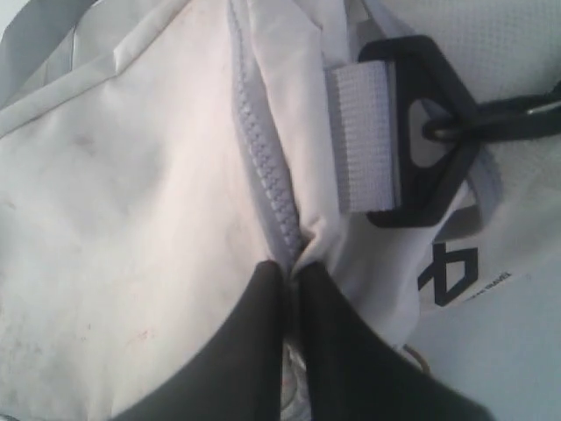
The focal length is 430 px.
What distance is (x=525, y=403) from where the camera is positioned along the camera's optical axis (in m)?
0.216

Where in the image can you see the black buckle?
(413,132)

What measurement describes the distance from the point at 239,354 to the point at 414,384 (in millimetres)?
29

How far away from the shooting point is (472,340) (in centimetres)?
22.7

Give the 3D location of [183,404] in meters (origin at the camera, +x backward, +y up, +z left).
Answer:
(-0.060, -0.030, 0.013)

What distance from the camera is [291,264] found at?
0.116m

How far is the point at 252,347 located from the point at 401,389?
2.7cm

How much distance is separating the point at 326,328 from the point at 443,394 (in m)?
0.027

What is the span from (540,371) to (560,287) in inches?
1.72

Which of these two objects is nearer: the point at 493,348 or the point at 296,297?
the point at 296,297

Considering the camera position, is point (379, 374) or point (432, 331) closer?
point (379, 374)

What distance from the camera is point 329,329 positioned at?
0.273 feet

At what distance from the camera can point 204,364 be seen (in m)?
0.072

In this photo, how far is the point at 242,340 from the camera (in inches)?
3.16

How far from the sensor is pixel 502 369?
222 millimetres

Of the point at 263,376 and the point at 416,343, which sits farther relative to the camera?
the point at 416,343

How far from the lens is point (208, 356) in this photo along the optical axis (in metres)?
0.075

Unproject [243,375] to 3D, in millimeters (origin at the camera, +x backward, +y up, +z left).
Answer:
(-69, -29, 6)
